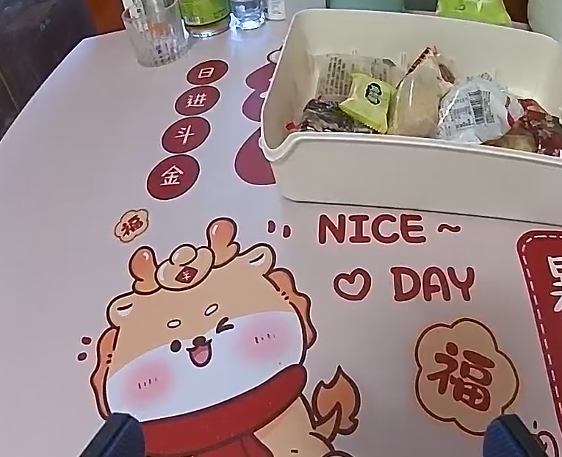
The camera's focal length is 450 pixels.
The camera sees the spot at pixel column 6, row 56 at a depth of 1.410 m.
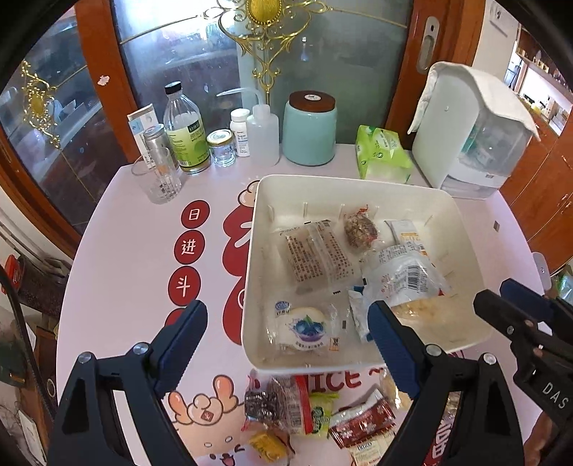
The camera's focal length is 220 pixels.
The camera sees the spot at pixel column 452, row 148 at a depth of 0.310 m.
